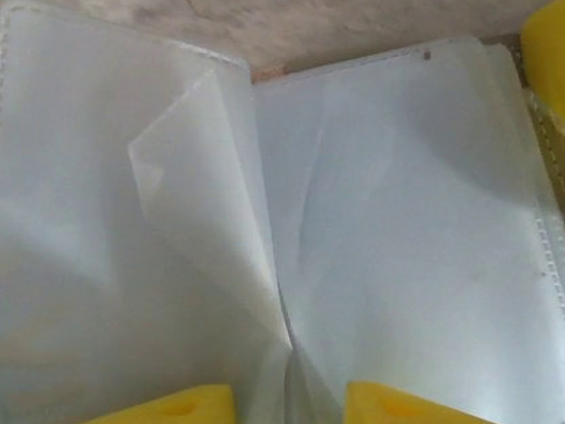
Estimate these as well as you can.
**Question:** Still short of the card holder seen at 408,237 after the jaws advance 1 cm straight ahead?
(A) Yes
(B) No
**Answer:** A

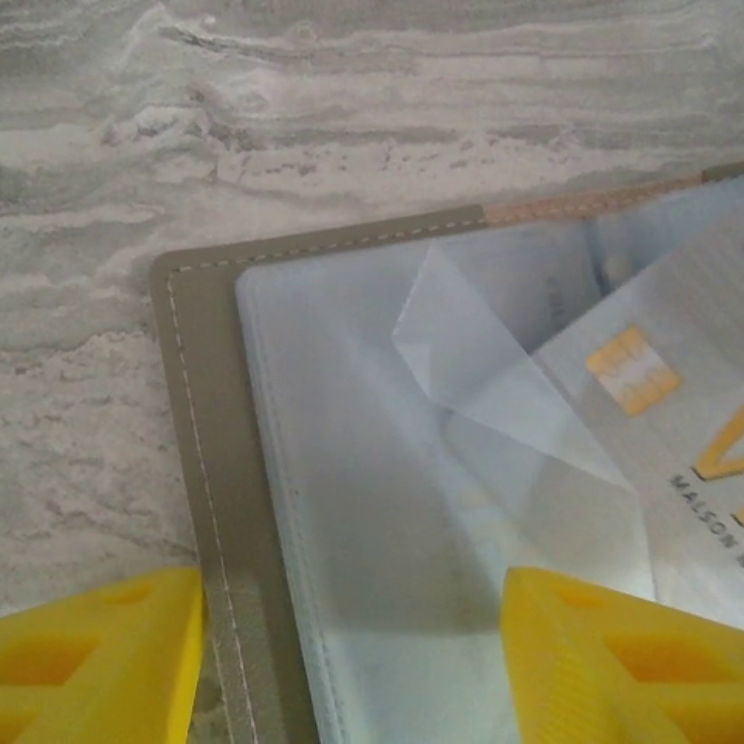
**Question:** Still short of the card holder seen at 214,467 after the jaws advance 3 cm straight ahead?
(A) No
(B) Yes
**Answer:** A

